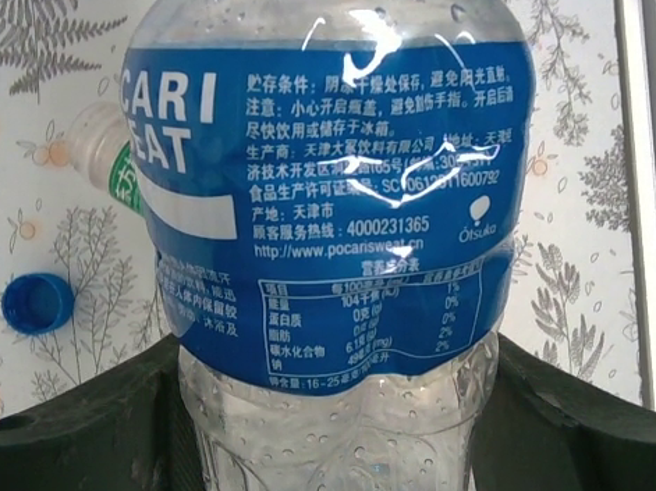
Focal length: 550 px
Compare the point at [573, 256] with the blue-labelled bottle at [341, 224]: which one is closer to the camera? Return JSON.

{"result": "blue-labelled bottle at [341, 224]"}

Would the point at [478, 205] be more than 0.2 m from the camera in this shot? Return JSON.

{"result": false}

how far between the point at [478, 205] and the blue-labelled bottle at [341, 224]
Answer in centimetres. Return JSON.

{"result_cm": 1.8}

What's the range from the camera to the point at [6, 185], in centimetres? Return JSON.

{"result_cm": 28.2}

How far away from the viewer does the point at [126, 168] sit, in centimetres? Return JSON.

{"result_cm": 23.6}

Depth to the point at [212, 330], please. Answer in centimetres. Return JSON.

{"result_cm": 7.6}

